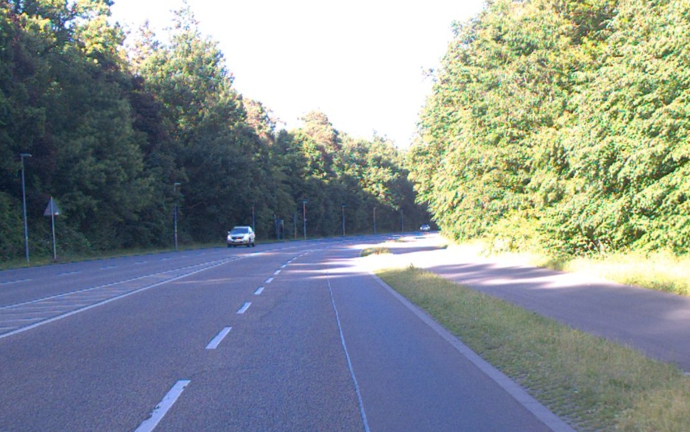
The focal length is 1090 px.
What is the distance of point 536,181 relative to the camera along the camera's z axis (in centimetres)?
4653

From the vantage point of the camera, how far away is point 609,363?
39.5ft

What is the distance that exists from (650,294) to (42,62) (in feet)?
166

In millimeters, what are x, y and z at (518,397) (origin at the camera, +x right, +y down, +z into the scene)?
(1648, 1637, 10379)

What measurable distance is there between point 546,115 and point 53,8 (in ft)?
114

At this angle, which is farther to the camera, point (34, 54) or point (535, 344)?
point (34, 54)

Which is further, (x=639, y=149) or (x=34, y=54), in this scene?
(x=34, y=54)

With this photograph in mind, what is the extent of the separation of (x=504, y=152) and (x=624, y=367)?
37.2 m

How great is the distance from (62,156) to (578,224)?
1584 inches

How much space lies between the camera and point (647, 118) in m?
28.4

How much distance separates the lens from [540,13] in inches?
2099

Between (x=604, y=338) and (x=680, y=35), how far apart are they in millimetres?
13873

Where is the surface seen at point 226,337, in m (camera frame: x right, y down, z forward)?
(-1.70, 1.65, 15.57)

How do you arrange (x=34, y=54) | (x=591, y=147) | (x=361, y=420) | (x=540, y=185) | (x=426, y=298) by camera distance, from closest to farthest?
(x=361, y=420), (x=426, y=298), (x=591, y=147), (x=540, y=185), (x=34, y=54)

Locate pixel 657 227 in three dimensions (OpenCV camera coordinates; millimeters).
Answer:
(9005, 310, 31534)

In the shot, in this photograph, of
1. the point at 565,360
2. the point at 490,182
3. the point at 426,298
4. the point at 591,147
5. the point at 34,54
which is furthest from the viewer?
the point at 34,54

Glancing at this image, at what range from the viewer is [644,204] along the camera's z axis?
30684 mm

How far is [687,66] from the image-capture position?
26863 millimetres

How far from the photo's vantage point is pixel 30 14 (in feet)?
227

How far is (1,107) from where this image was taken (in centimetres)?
5139

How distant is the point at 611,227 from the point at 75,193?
41.9 meters

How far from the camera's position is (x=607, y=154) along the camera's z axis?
30.2 m

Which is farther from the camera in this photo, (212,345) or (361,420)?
(212,345)
